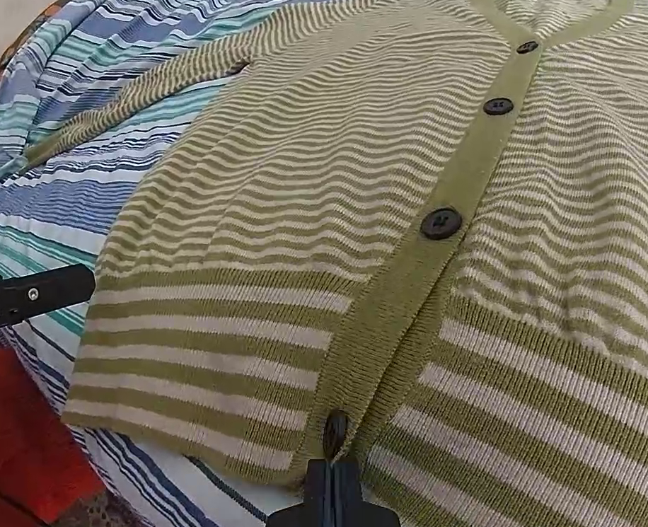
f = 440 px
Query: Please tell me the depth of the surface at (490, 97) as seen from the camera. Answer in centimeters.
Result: Roughly 20 centimeters
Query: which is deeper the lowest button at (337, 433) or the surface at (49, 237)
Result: The surface at (49, 237)
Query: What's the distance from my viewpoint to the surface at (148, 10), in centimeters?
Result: Roughly 66 centimeters
